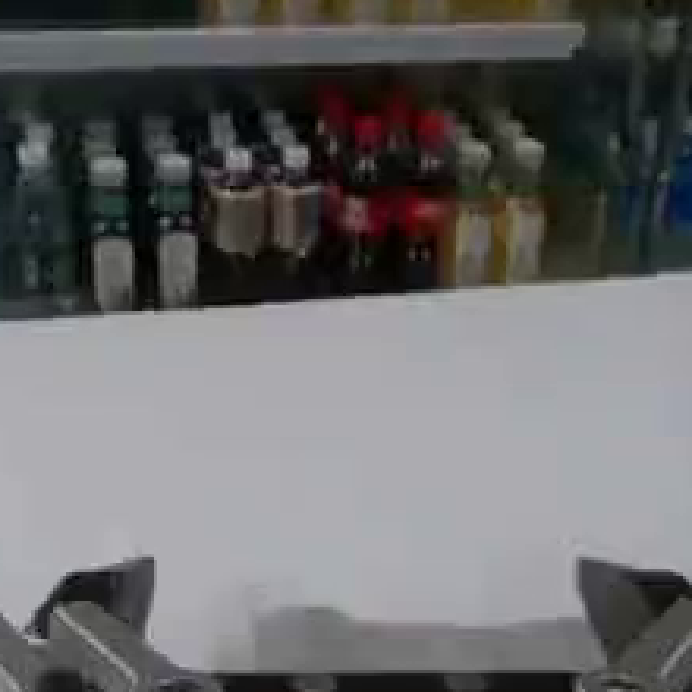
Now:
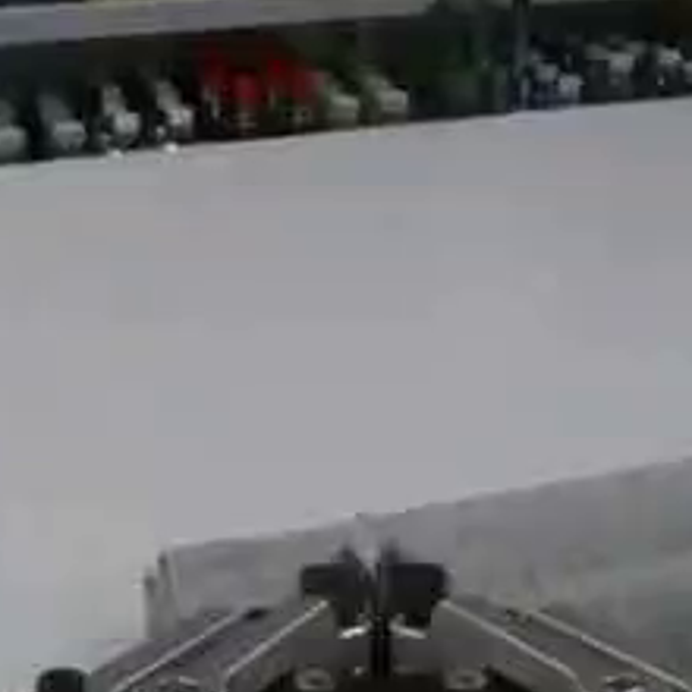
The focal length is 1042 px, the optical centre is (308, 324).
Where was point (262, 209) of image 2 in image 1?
[479, 415]
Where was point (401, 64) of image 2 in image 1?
[528, 100]
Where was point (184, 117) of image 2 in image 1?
[299, 157]
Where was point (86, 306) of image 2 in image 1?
[266, 595]
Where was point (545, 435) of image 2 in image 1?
out of view
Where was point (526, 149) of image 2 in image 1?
out of view
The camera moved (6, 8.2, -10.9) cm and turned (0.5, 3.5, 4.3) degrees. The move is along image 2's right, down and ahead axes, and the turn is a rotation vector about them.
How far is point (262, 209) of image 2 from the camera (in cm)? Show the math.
In image 1: (479, 415)
Lens distortion: small
Without the rotation = (479, 415) rotated by (-0.5, -3.5, -4.3) degrees = (421, 413)
Parallax in y = 413 - 209 = 204 px
Pixels from centre = 413 - 324 = 89 px
Depth = (focal length * move down - pixels from centre * move ahead) / parallax = (1042 * 8.2 - 89 * (-10.9)) / 204 = (8544.4 - (-970.1)) / 204 = 9514.5 / 204 = 46.6 cm
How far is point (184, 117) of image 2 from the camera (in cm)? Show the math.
In image 1: (299, 157)
Lens distortion: small
Without the rotation = (299, 157) rotated by (-0.5, -3.5, -4.3) degrees = (223, 169)
Parallax in y = 169 - 117 = 52 px
Pixels from centre = 169 - 324 = -155 px
Depth = (focal length * move down - pixels from centre * move ahead) / parallax = (1042 * 8.2 - (-155) * (-10.9)) / 52 = (8544.4 - 1689.5) / 52 = 6854.9 / 52 = 131.8 cm
